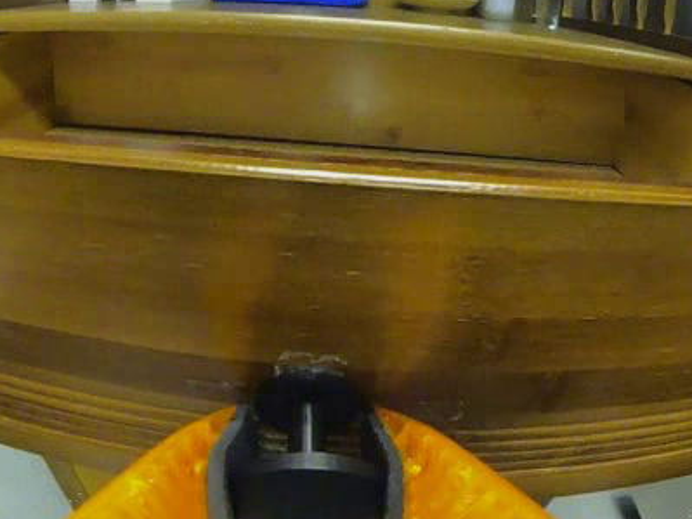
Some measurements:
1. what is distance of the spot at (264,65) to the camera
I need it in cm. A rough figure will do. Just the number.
40
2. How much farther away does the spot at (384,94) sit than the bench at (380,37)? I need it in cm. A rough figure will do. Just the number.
11
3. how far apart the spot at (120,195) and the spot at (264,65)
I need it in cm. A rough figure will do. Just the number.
31
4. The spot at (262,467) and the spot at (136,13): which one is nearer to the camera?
spot at (262,467)
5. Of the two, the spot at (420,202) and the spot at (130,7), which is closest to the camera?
spot at (420,202)
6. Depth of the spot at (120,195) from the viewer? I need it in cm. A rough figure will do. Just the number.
12
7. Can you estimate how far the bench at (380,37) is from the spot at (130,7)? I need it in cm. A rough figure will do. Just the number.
17
